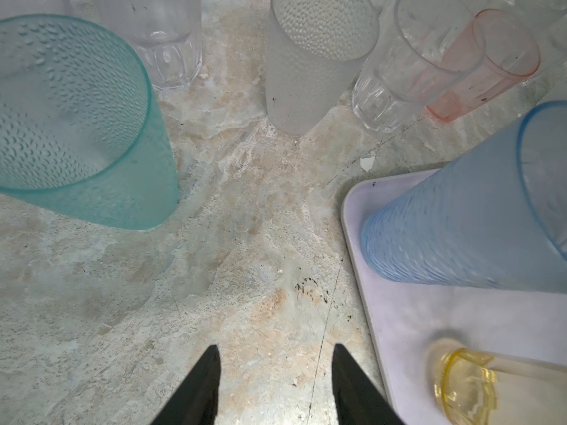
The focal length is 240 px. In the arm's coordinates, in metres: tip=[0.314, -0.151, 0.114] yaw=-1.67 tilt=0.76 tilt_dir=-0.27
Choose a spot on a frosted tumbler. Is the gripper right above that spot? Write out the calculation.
Frosted tumbler: pixel (511, 220)
Where the gripper would land: (252, 323)
Gap right in the image ≈ 0.094 m
Gap up in the image ≈ 0.049 m
Image right, in the arm's axes = (cos(yaw), sin(yaw)) = (cos(-1.67), sin(-1.67)) = (-0.099, -0.995)
Image up, in the arm's axes = (-sin(yaw), cos(yaw)) = (0.995, -0.099)
Move = gap right × image right + gap up × image up = 0.094 × (-0.099, -0.995) + 0.049 × (0.995, -0.099) = (0.039, -0.098) m
New position = tip + move = (0.314, -0.151) + (0.039, -0.098) = (0.353, -0.249) m
Distance to move = √(0.039² + (-0.098)²) = 0.105 m
Lined up (within 0.02 m)? 0.105 ≥ 0.02, so no
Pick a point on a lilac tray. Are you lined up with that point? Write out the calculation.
Lilac tray: pixel (412, 321)
Where the gripper would land: (252, 323)
Gap right in the image ≈ 0.148 m
Gap up in the image ≈ -0.001 m
Image right, in the arm's axes = (cos(yaw), sin(yaw)) = (cos(-1.67), sin(-1.67)) = (-0.099, -0.995)
Image up, in the arm's axes = (-sin(yaw), cos(yaw)) = (0.995, -0.099)
Move = gap right × image right + gap up × image up = 0.148 × (-0.099, -0.995) + (-0.001) × (0.995, -0.099) = (-0.016, -0.147) m
New position = tip + move = (0.314, -0.151) + (-0.016, -0.147) = (0.298, -0.298) m
Distance to move = √((-0.016)² + (-0.147)²) = 0.148 m
Lined up (within 0.02 m)? 0.148 ≥ 0.02, so no
